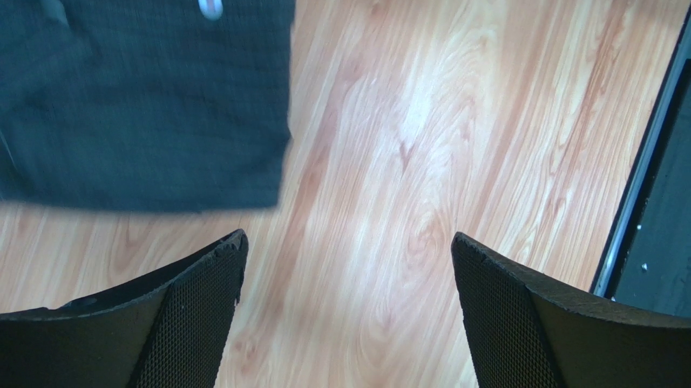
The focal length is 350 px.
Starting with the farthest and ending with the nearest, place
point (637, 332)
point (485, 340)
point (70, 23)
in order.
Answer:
point (70, 23) → point (485, 340) → point (637, 332)

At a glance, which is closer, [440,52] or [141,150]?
[141,150]

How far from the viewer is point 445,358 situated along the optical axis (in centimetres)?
29.5

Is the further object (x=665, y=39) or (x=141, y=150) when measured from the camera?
(x=665, y=39)

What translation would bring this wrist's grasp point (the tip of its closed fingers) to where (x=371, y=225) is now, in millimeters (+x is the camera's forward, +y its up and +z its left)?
(126, -3, -17)

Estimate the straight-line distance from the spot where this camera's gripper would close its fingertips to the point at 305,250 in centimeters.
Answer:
12.6

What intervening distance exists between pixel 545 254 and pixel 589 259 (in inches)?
1.77

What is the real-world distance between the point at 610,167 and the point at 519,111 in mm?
103

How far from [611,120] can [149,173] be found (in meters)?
0.375

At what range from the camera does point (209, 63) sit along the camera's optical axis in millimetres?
239

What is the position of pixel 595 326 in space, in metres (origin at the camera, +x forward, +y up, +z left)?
(0.061, -0.023, -0.043)

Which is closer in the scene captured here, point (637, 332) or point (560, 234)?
point (637, 332)

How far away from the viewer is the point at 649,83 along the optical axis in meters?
0.305

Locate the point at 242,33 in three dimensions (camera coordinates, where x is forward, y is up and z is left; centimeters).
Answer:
(24.1, 11.4, 7.5)

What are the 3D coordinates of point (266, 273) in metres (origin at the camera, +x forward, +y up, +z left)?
(0.265, -0.058, 0.064)

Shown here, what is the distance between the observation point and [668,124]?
1.023 feet

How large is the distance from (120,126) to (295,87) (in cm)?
12.2

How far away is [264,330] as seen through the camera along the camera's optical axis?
0.269 metres

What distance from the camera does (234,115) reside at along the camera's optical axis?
9.65 inches

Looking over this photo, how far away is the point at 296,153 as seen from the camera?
262 mm

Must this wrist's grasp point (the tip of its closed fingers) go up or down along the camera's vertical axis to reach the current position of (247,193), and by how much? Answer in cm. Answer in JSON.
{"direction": "up", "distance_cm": 2.2}

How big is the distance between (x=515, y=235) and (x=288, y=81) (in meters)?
0.223

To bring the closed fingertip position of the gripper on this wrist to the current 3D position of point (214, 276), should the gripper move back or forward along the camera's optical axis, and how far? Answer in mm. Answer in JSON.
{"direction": "back", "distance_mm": 37}

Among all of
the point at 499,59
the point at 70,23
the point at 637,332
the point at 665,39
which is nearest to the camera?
the point at 637,332

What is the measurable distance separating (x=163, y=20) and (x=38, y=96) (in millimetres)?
93

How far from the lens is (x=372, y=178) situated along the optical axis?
27.2 cm

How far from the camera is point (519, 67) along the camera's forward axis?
0.285 meters
